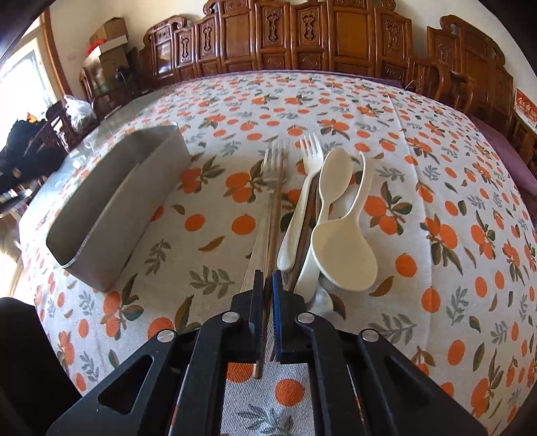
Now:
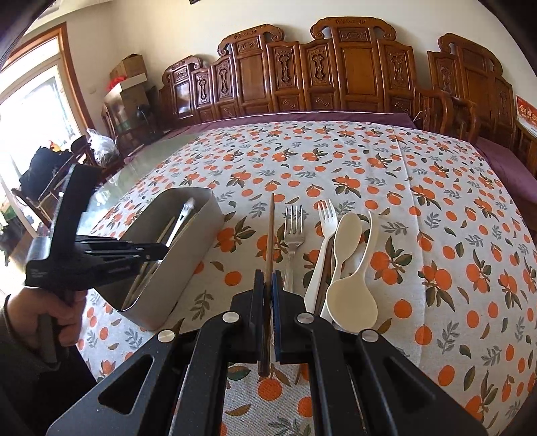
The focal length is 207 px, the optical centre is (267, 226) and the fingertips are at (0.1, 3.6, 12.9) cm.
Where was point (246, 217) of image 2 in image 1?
[216, 156]
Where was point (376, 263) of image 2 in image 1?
[371, 208]
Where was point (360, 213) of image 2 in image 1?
[350, 154]
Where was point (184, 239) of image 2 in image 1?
[139, 178]
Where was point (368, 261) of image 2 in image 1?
[361, 205]
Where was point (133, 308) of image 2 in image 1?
[78, 263]
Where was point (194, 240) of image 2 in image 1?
[153, 180]
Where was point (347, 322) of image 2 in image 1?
[339, 276]
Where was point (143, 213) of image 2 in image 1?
[103, 161]
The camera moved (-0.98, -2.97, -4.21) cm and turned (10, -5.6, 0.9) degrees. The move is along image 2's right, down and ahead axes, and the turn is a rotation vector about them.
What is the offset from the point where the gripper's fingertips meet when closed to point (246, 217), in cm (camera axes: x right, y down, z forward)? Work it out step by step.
Same point in image 1: (216, 156)
Lens distortion: too large to triangulate
Depth by eye: about 30.4 cm
Right of the camera = (x - centre x) * depth / focal length = (246 - 267) * 30.4 / 207 = -3.1 cm
Down from the camera = (y - centre y) * depth / focal length = (217 - 226) * 30.4 / 207 = -1.3 cm
From the fingertips = (right, down, depth) - fingertips = (-3.1, -1.3, 30.4) - (0.1, 3.6, 12.9) = (-3.2, -4.9, 17.5) cm
Between the fingers? no
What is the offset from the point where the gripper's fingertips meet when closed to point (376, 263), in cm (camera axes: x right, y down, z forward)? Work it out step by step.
Same point in image 1: (371, 208)
Lens distortion: too large to triangulate
Depth by eye: about 20.4 cm
Right of the camera: about 12.1 cm
Down from the camera: about 4.1 cm
From the fingertips = (right, down, depth) - fingertips = (12.1, 4.1, 20.4) - (0.1, 3.6, 12.9) = (12.0, 0.5, 7.5) cm
Between the fingers? no
